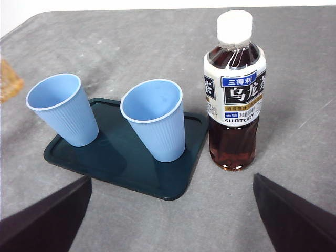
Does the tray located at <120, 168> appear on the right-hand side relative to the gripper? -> no
